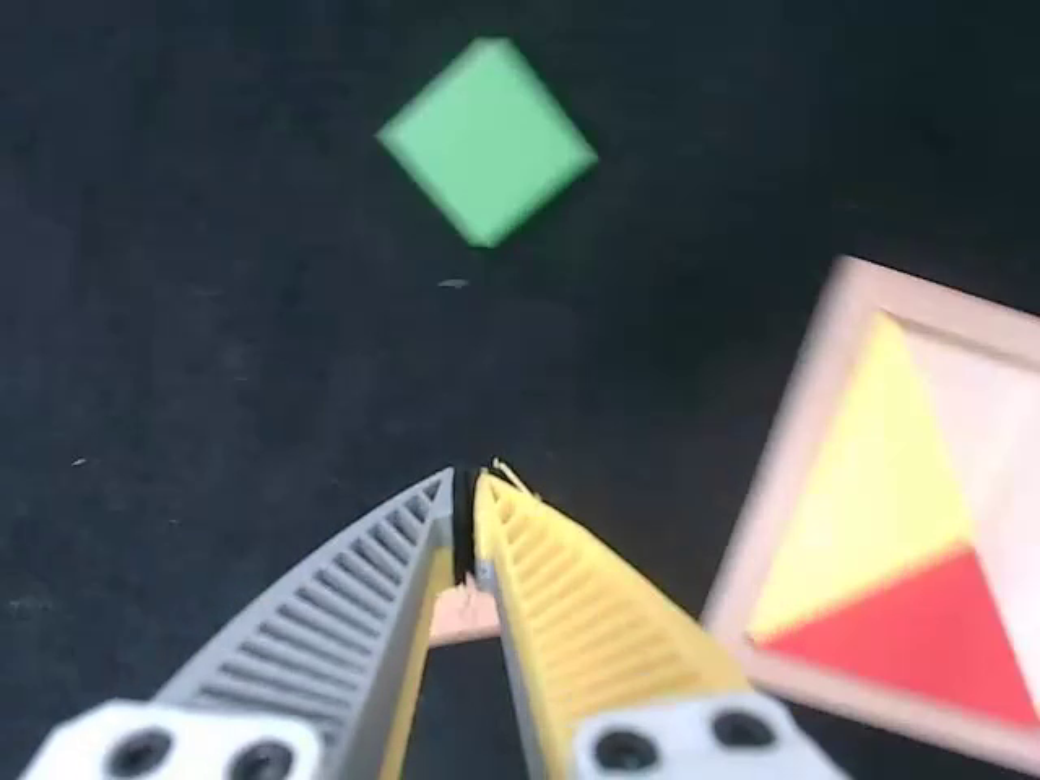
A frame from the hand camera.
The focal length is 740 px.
Is the green square more than 6.6 centimetres in width?
Nope
Along the viewing direction, how far away is the tray? Report lengths in cm. Don't use digits.
Twenty centimetres
So how far is the green square at pixel (486, 143) from the tray at pixel (813, 423)? Report lengths in cm. Don't use digits.
Eleven centimetres
